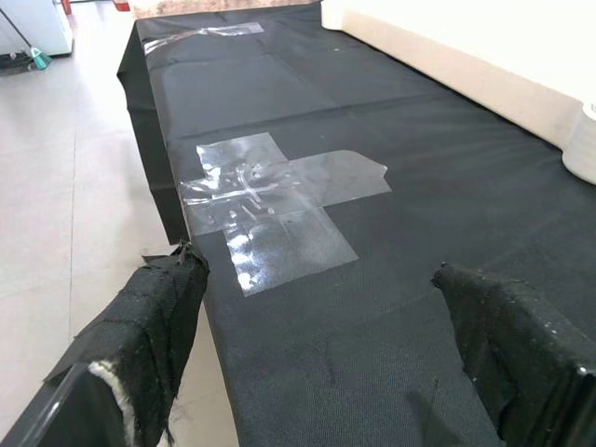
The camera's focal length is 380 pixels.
### Is the spot at pixel (176, 166) more in the foreground than the spot at pixel (378, 21)?
yes

### Which object, the spot at pixel (428, 60) or the spot at pixel (430, 155), has more distance to the camera?
the spot at pixel (428, 60)

### whats closer to the camera the spot at pixel (100, 345) or the spot at pixel (437, 209)
the spot at pixel (100, 345)

### The spot at pixel (577, 183): less than 23 inches from camera?
yes

### So how far is the spot at pixel (378, 21) from the spot at pixel (430, 155)? In inches, please. Round it.
11 inches

